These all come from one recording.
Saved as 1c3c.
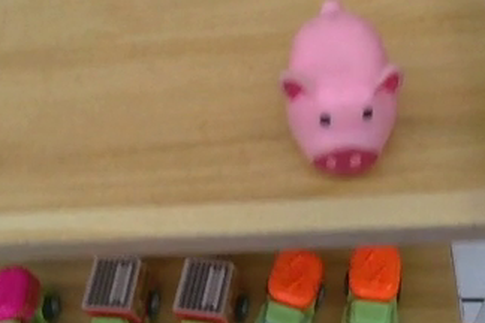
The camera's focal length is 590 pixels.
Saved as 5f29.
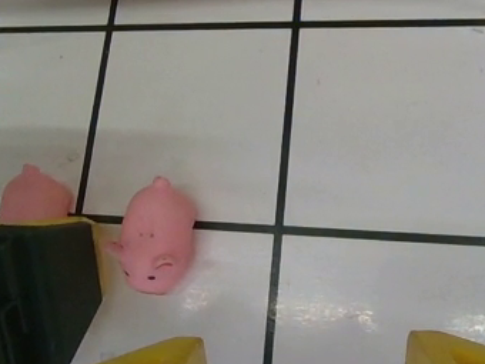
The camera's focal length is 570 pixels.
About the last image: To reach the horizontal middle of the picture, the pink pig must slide right.
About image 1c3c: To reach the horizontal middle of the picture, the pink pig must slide left.
